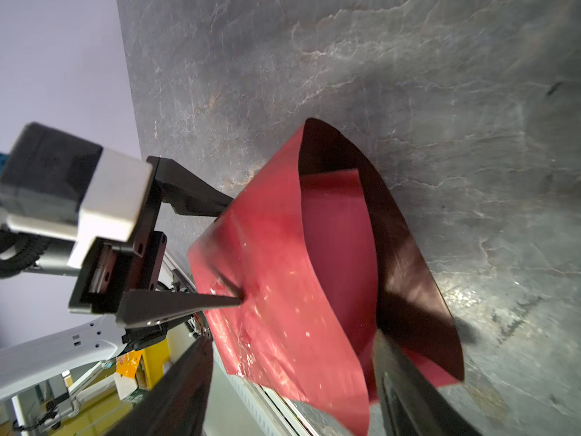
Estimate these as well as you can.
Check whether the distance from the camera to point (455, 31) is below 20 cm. Yes.
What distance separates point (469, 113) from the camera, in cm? 12.7 cm.
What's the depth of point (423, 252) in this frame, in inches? 6.4 in.
